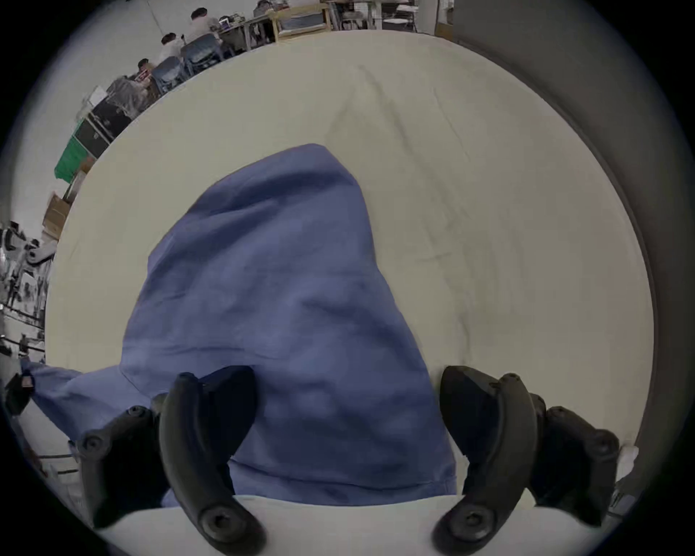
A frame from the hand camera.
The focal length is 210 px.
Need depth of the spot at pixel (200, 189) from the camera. approximately 14.1 cm
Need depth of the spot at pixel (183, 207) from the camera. approximately 13.8 cm
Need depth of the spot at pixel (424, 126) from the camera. approximately 14.4 cm
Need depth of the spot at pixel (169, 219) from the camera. approximately 13.6 cm
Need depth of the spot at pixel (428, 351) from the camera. approximately 8.6 cm
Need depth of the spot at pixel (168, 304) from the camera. approximately 8.4 cm
